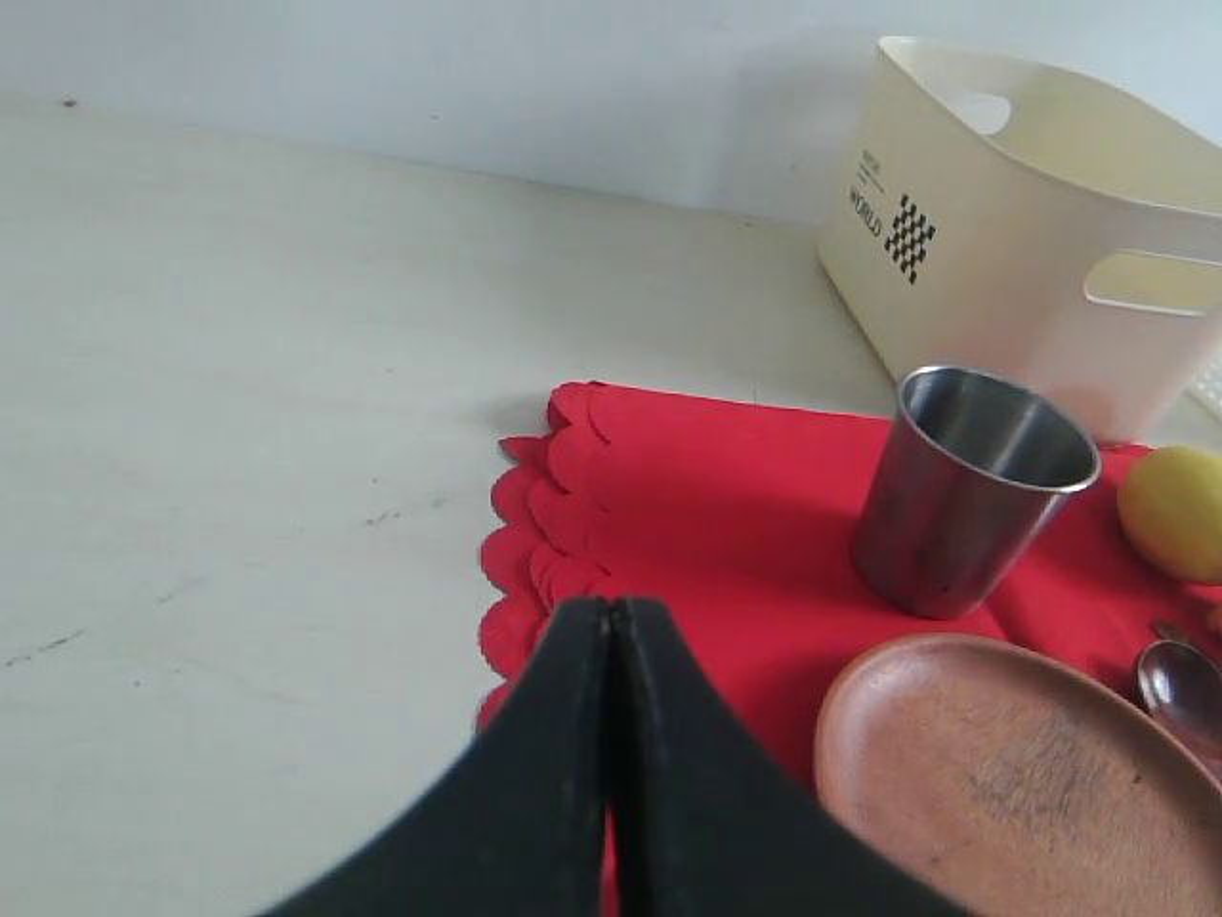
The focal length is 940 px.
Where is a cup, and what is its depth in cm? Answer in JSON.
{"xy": [970, 488], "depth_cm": 33.0}
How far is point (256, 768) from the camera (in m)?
0.268
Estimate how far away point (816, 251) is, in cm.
65.0
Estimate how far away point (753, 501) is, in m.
0.406
